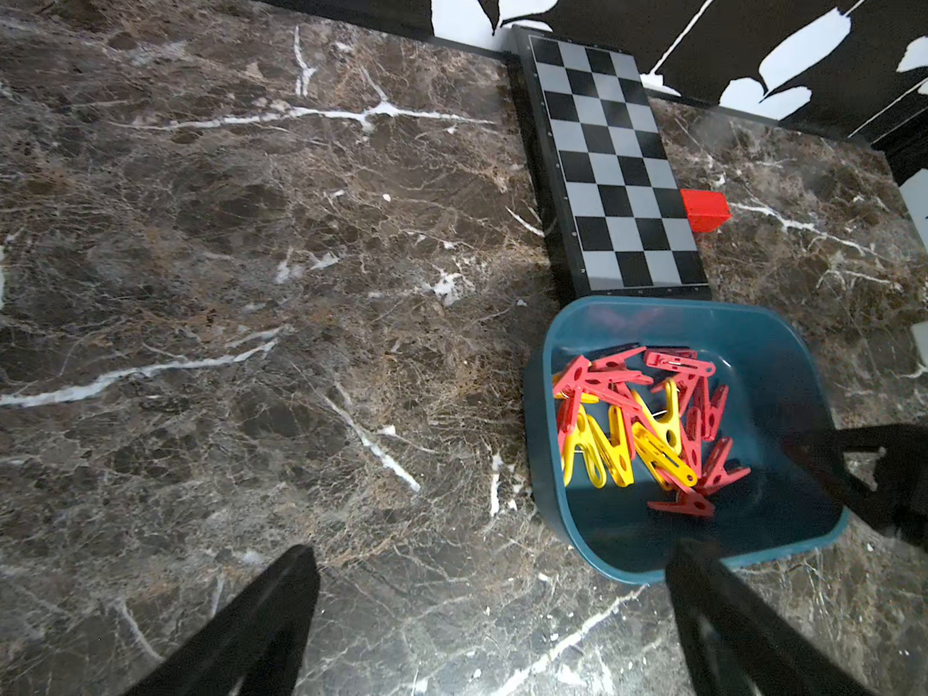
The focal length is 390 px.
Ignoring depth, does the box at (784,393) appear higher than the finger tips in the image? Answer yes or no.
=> yes
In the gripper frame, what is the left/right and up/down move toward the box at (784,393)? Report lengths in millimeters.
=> right: 252 mm; down: 101 mm
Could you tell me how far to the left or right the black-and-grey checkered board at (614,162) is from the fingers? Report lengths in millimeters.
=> right: 120 mm
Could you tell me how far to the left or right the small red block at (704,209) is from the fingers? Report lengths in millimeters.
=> right: 218 mm
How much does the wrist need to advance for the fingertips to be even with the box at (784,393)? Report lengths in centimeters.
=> ~21.3 cm
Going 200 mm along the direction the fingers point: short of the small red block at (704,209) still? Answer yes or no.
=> yes
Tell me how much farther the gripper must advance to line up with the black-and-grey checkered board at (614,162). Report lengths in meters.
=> ~0.337 m
